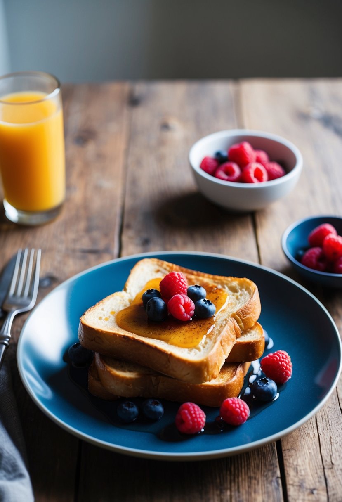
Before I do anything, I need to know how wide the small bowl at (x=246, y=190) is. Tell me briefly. Looks like 112 millimeters.
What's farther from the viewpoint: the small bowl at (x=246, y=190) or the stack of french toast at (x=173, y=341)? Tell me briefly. Looks like the small bowl.
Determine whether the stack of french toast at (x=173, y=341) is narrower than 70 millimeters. No
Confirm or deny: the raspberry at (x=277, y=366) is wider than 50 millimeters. No
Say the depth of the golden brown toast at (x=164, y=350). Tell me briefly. About 603 millimeters.
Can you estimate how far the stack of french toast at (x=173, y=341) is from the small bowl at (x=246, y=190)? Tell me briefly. 246 millimeters
